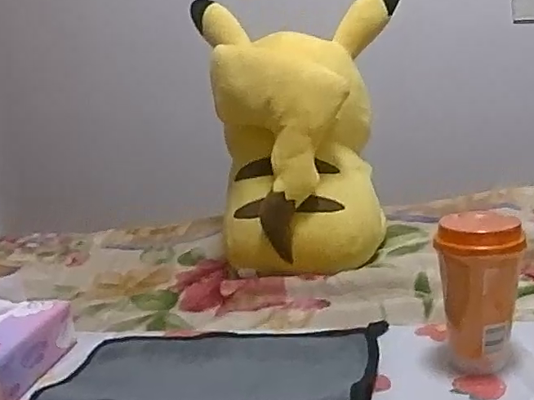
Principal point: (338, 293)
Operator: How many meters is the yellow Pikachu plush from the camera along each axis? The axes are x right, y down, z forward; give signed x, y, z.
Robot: -0.051, -0.217, 0.793
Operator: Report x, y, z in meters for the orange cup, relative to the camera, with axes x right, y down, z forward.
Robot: 0.123, -0.013, 0.494
